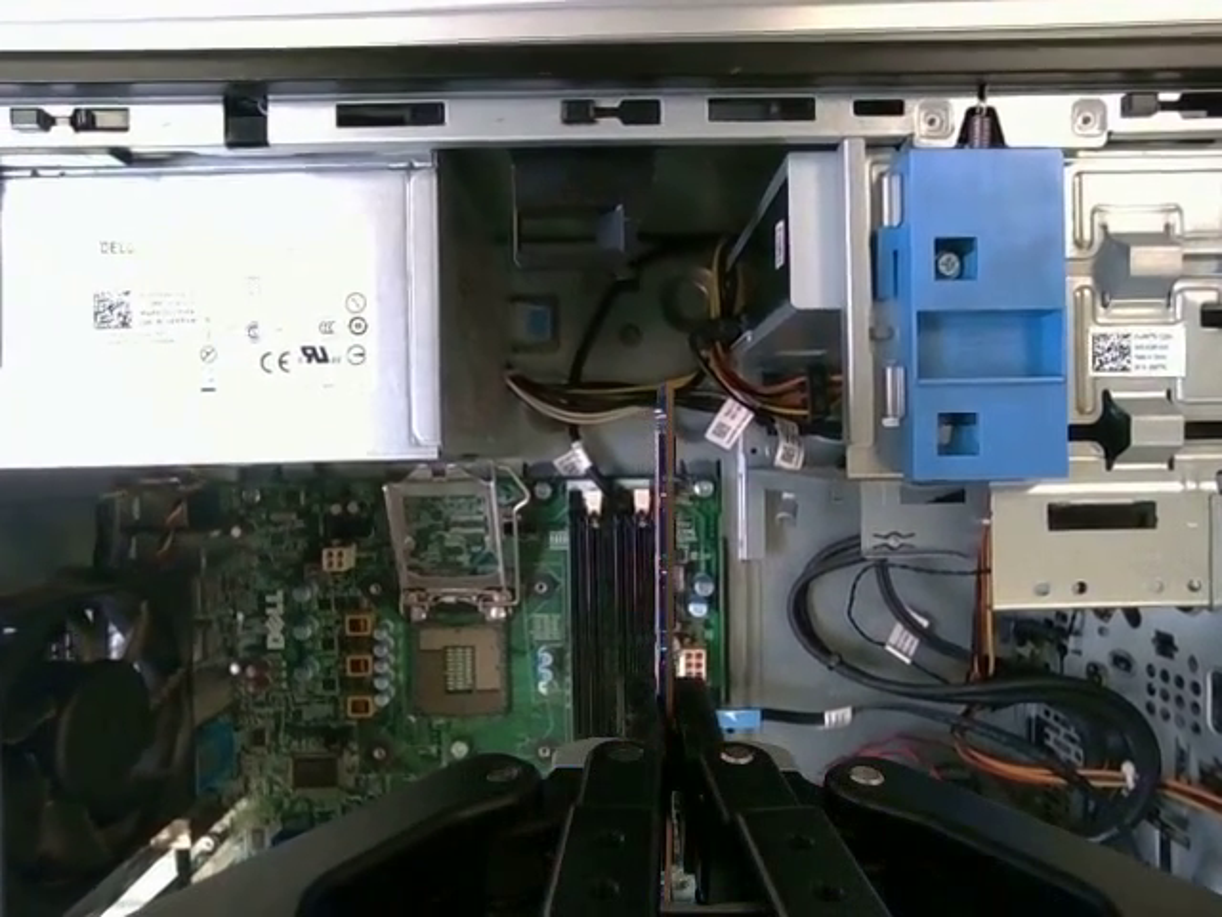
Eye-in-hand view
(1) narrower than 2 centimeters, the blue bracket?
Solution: No
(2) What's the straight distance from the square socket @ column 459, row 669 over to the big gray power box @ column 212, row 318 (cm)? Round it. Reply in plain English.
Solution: Around 20 centimeters, point to point.
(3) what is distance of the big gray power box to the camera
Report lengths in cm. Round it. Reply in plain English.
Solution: About 20 centimeters from the camera.
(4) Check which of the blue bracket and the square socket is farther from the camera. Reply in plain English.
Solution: My answer is the square socket.
